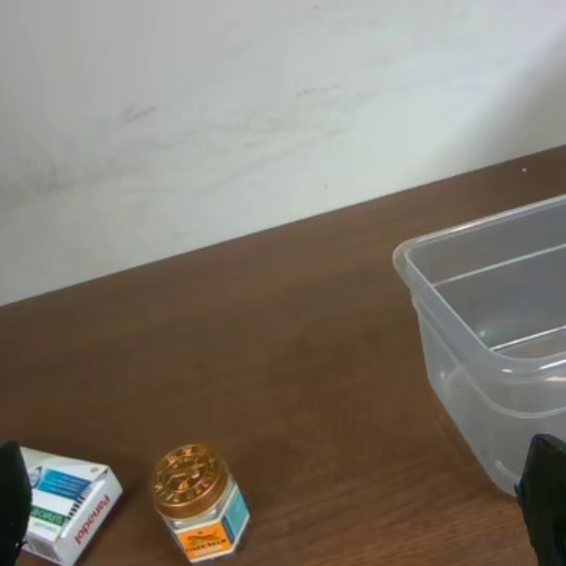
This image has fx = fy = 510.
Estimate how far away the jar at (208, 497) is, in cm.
24.8
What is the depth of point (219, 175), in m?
0.595
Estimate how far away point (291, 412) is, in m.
0.356
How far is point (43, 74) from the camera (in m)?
0.517
